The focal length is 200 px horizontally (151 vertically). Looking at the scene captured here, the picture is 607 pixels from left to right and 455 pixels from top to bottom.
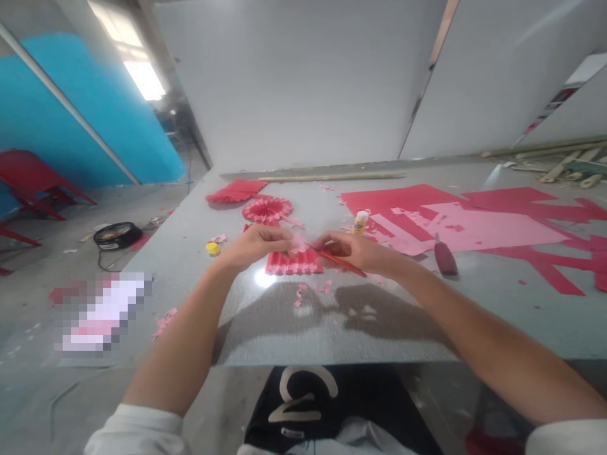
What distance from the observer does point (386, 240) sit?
0.481 meters

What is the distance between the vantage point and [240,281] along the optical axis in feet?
1.291

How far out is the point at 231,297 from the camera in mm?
363

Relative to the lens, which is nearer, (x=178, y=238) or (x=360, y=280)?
(x=360, y=280)

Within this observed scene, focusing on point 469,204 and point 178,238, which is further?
point 469,204

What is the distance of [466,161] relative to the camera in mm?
901

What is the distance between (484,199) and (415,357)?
62.3 cm

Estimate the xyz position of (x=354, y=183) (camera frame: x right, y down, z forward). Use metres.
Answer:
(0.181, -0.215, 0.758)

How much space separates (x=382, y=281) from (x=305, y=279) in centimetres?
14.4

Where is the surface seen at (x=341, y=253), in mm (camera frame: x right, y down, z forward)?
(59, 56, 332)

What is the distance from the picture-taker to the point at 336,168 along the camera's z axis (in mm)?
896

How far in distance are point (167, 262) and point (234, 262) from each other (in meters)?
0.295

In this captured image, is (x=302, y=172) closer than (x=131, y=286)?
No

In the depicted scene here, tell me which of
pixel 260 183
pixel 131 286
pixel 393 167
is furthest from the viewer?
pixel 393 167

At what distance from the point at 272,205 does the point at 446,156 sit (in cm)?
85.2

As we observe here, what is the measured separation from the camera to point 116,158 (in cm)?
259.0

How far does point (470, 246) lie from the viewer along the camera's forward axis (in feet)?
1.536

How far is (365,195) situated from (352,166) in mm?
318

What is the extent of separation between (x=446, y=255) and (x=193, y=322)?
0.458m

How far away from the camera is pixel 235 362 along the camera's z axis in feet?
0.906

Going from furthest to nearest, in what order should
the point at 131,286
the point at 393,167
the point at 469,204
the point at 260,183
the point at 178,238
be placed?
1. the point at 393,167
2. the point at 260,183
3. the point at 469,204
4. the point at 178,238
5. the point at 131,286

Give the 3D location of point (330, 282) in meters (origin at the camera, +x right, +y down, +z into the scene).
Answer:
(0.049, 0.138, 0.386)

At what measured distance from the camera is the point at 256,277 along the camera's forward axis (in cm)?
39.6
